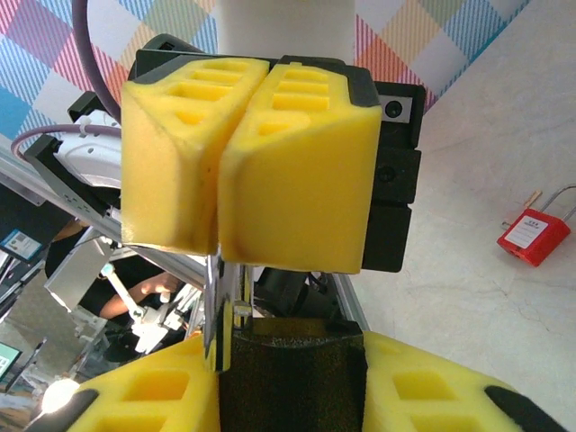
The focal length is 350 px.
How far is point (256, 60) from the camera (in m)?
0.095
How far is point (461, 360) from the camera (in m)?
0.331
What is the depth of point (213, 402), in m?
0.070
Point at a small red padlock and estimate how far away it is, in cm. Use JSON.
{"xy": [536, 233], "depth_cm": 32.3}
